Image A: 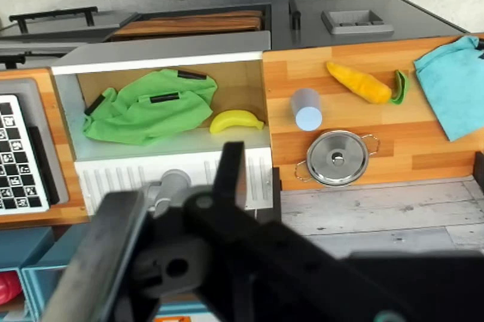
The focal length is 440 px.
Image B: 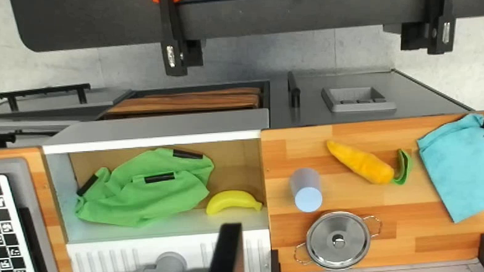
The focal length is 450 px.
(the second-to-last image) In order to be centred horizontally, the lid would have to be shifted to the left.
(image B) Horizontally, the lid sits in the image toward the right.
